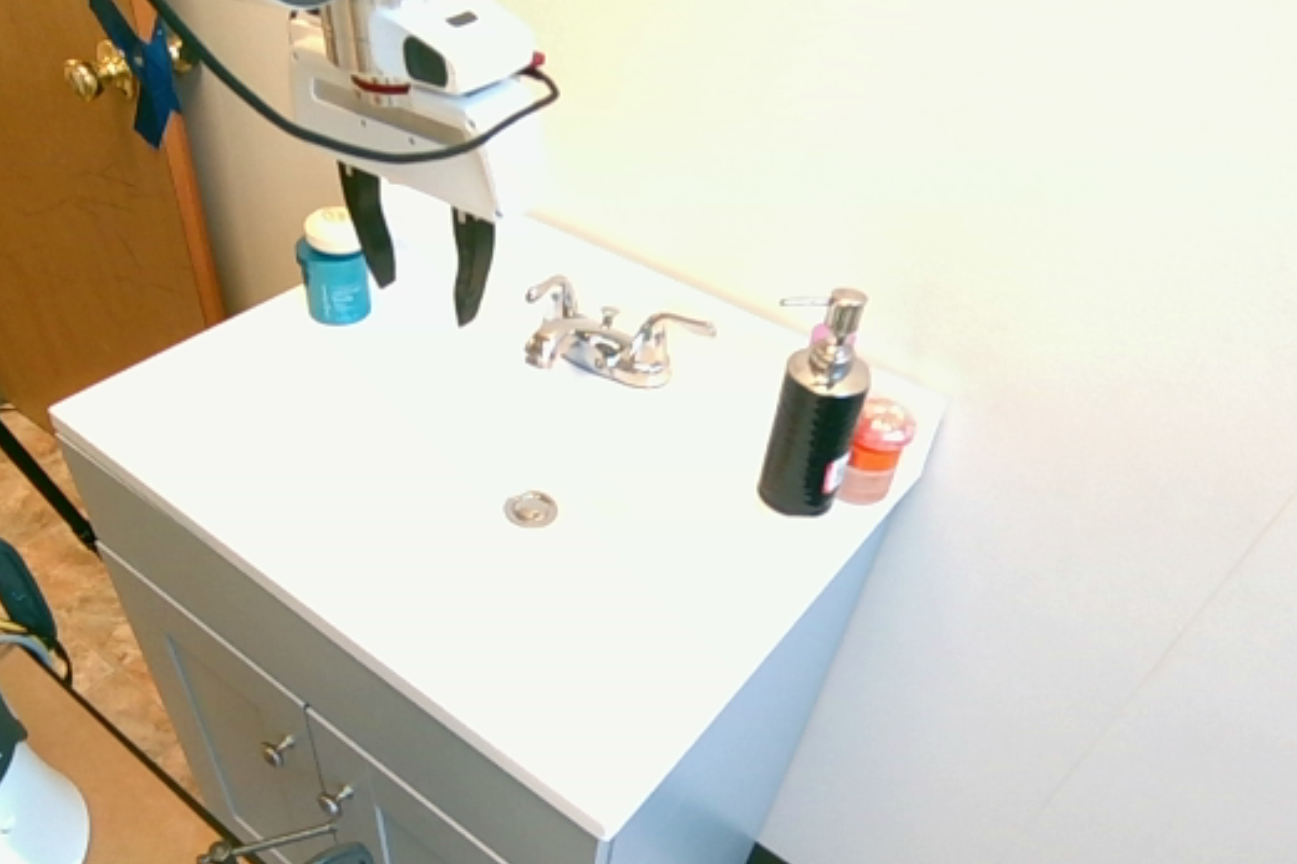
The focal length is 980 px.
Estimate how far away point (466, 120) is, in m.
0.571
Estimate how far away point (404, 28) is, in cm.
54.2
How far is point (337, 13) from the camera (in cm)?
55.6
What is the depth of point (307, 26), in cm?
63.9
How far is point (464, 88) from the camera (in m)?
0.545
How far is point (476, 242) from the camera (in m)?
0.645
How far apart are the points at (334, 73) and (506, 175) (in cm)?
14.7
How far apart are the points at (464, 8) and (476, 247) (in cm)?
14.1
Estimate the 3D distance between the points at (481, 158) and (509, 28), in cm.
7.0
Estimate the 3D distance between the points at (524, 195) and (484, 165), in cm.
3.0
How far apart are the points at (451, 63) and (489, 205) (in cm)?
8.5
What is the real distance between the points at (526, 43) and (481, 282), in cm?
15.9
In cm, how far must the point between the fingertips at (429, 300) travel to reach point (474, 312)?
5.0
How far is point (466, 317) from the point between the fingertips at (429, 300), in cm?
5.1
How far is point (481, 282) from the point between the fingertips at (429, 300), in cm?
6.2
